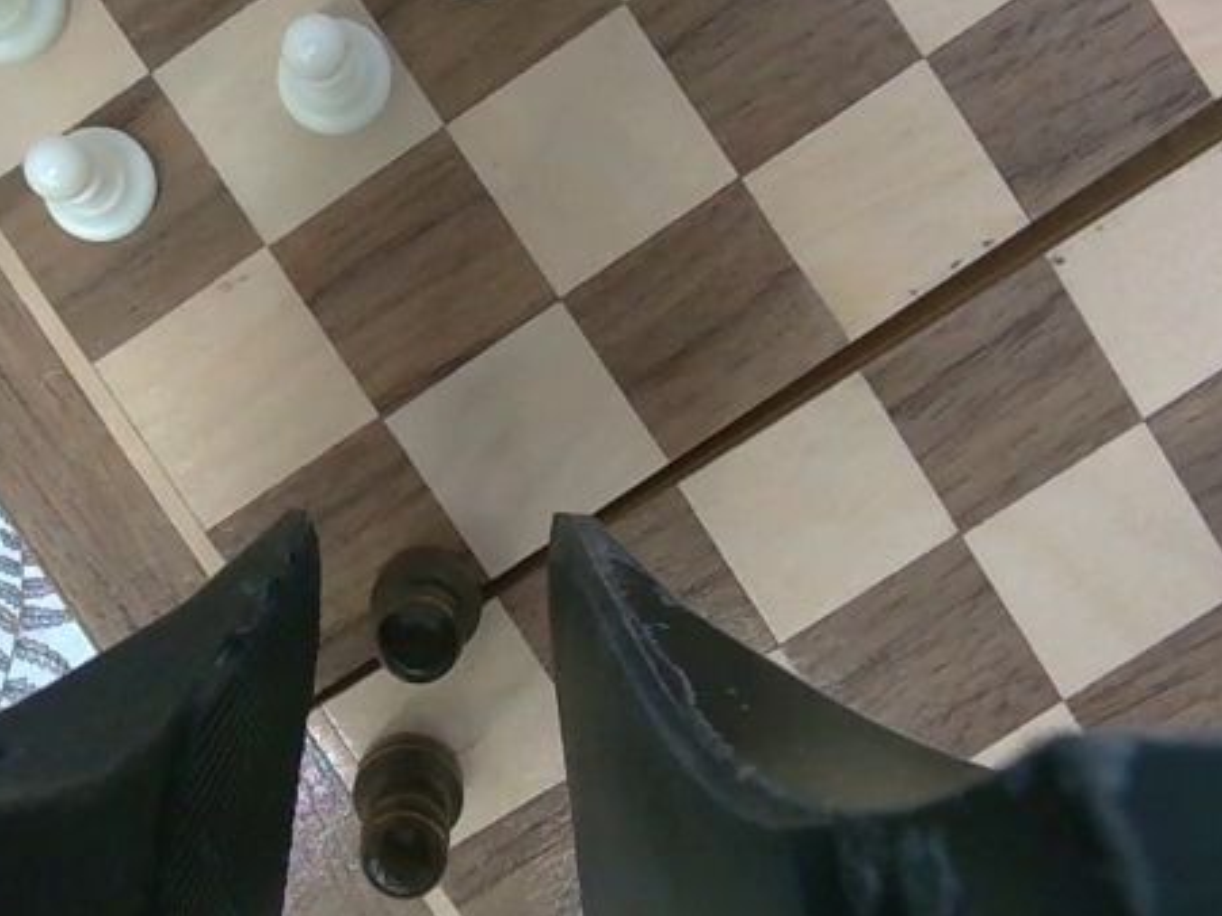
How far should the jaws open to grab the dark brown turned wooden chessmen near (410, 773)?
Options: 0.013 m | 0.026 m

0.013 m

From where this photo was taken, how far away is the dark brown turned wooden chessmen near (410, 773)?
Options: 0.943 m | 0.526 m | 0.163 m | 0.293 m

0.163 m

